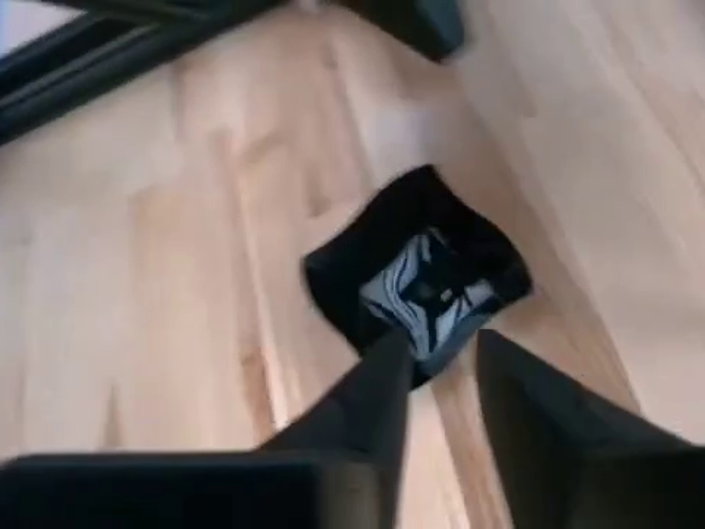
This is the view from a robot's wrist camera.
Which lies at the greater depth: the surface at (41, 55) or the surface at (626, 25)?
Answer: The surface at (41, 55).
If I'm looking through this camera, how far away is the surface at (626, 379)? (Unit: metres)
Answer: ~0.20 m.
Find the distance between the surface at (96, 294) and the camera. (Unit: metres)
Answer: ~0.34 m.
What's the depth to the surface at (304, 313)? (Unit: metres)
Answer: ~0.27 m.
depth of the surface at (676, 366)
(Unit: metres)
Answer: ~0.20 m.
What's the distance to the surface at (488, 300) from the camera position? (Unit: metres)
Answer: ~0.22 m.
